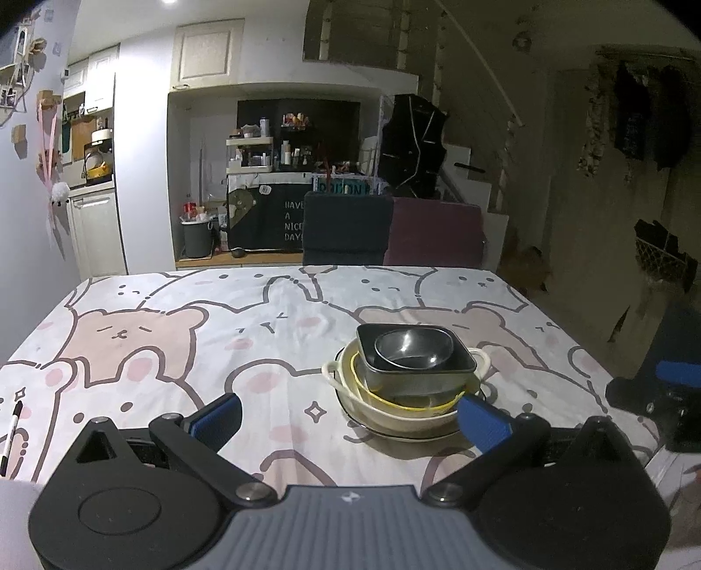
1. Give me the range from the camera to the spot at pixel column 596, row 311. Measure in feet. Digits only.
7.3
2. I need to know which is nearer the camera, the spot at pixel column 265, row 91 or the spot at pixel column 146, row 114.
spot at pixel column 146, row 114
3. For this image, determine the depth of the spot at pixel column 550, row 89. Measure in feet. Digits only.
7.0
